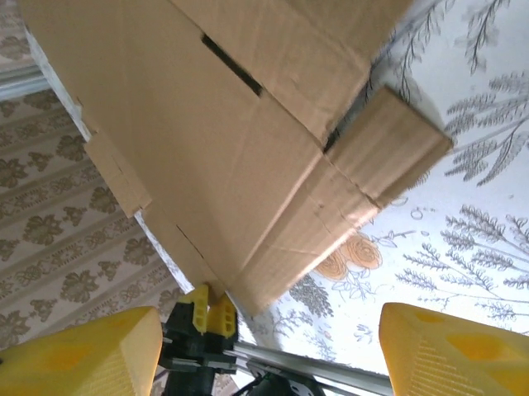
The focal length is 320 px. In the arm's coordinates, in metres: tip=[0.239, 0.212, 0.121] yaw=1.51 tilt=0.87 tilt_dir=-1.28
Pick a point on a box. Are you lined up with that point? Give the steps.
Box: at (223, 148)
Where the gripper would land if it went straight down: (444, 169)
Error right in the picture ≈ -0.147 m
Error up in the picture ≈ -0.044 m (measured in the arm's xy plane; from this camera angle, the point appears above the landing spot)
Picture right, in the arm's axes = (cos(yaw), sin(yaw)) = (cos(1.51), sin(1.51)) = (0.061, 0.998)
Picture up, in the arm's axes = (-sin(yaw), cos(yaw)) = (-0.998, 0.061)
Move = error right × picture right + error up × picture up = -0.147 × (0.061, 0.998) + (-0.044) × (-0.998, 0.061) = (0.035, -0.149) m
New position = tip + move = (0.239, 0.212) + (0.035, -0.149) = (0.274, 0.063) m
Distance to move = √(0.035² + (-0.149)²) = 0.153 m
Lined up (within 0.02 m)? 0.153 ≥ 0.02, so no
